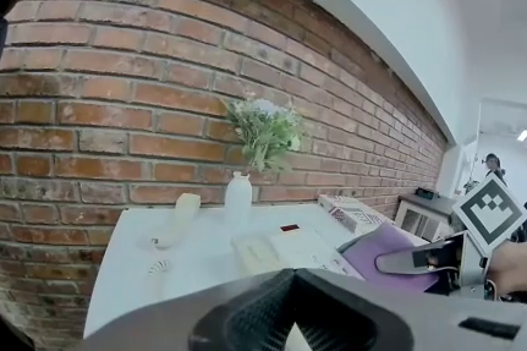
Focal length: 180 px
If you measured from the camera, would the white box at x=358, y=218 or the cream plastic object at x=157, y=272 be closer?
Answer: the cream plastic object
